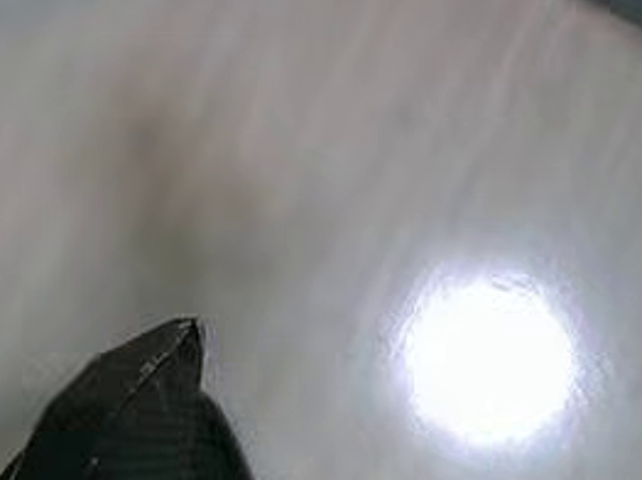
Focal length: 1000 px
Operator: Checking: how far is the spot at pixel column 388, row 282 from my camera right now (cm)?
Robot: The camera is separated from the spot at pixel column 388, row 282 by 66.8 centimeters.
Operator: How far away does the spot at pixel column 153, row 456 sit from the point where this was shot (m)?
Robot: From the lens, the spot at pixel column 153, row 456 is about 0.094 meters away.
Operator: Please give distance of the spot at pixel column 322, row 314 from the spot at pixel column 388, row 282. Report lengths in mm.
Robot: The real-world distance between the spot at pixel column 322, row 314 and the spot at pixel column 388, row 282 is approximately 49 millimeters.
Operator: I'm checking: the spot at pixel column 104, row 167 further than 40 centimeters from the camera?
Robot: yes
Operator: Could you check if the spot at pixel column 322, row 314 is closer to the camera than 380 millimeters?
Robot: no
